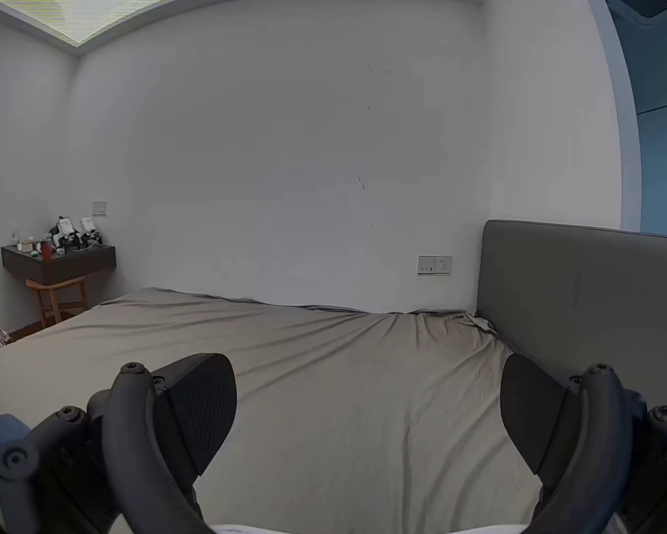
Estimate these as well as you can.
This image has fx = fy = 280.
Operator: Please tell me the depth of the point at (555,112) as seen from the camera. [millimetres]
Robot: 657
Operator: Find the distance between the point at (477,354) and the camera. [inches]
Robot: 36.4
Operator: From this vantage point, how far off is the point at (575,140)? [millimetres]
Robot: 585
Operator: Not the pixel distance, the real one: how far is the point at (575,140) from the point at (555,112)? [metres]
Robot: 0.167
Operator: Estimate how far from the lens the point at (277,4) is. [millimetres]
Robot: 1113
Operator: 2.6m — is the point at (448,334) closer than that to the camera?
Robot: yes
